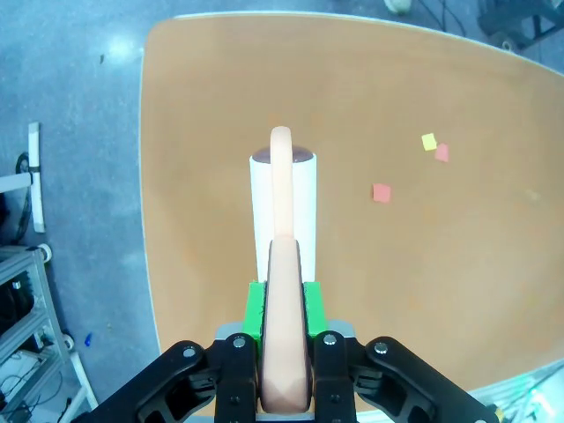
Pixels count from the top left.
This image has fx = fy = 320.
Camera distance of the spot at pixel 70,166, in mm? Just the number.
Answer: 1145
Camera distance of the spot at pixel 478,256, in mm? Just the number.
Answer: 412
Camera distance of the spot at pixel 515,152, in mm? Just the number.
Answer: 383
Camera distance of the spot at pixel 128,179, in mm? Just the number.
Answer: 1170
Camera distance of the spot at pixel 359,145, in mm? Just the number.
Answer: 375
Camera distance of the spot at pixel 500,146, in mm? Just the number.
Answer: 381
